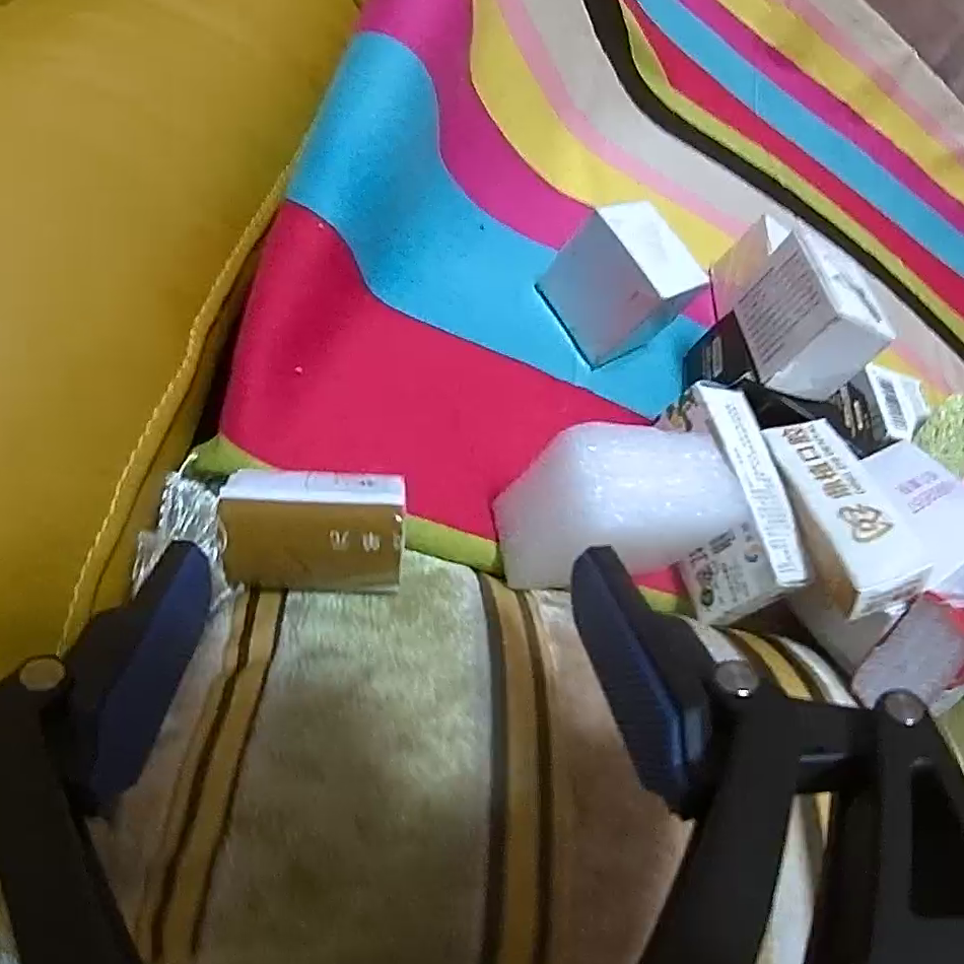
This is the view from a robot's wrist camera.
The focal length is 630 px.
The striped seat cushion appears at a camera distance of 10.7 cm.
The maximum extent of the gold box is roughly 4.0 cm.
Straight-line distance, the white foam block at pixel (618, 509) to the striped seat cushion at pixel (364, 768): 7.6 cm.
